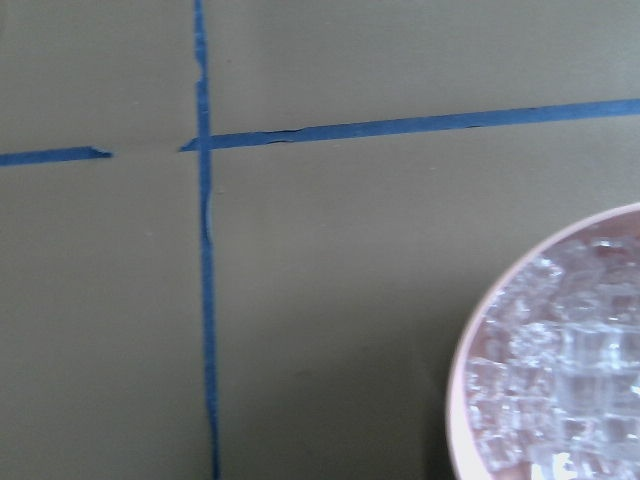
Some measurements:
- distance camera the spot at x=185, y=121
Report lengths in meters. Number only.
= 0.328
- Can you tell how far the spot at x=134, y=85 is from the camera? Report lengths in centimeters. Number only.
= 33.2
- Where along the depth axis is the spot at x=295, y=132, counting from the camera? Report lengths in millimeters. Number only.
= 319
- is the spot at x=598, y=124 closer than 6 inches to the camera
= No
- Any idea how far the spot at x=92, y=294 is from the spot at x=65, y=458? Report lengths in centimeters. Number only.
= 12.8
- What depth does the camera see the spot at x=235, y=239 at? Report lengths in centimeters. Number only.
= 32.7
